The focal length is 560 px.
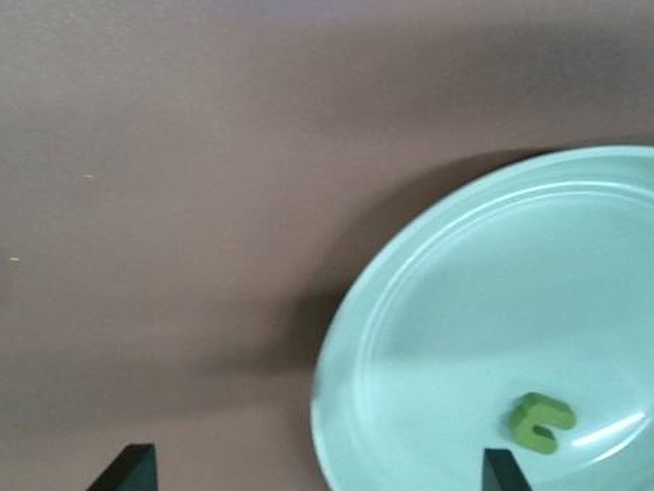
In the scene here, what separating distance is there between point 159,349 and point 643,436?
0.211 m

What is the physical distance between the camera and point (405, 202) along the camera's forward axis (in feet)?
0.667

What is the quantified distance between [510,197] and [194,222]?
0.112 m

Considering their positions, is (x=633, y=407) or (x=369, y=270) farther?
(x=633, y=407)

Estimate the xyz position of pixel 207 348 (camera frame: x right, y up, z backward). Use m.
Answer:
(-0.047, -0.041, -0.224)

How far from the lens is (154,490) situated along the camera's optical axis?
0.497 feet

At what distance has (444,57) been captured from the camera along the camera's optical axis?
7.30 inches

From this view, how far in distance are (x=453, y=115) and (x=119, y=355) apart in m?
0.157

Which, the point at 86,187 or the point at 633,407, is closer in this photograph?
the point at 86,187

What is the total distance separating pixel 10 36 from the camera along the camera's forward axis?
0.598ft

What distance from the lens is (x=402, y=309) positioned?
20.6 centimetres

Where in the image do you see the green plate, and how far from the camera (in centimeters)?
(575,357), 22.2 centimeters

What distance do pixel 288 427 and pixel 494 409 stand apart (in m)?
0.087

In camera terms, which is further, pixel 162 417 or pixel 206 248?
pixel 162 417

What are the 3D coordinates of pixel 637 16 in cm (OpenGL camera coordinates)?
(10.4, 7.7, -18.1)

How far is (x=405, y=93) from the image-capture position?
190 millimetres

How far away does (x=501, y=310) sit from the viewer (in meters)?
0.213

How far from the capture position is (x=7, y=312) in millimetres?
217
